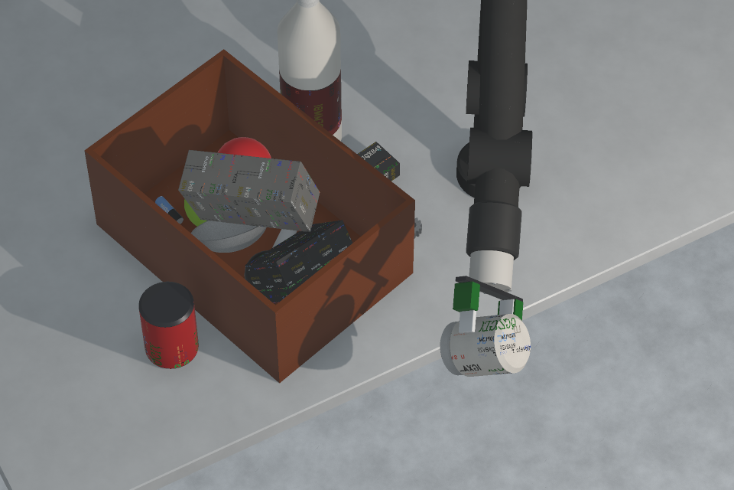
Input: I need to know which is larger in reality, the can or the box @ x=297, y=259.
Output: The box.
Input: Can you tell whether the can is broader than 0.1 ft? Reply YES or NO.
Output: YES.
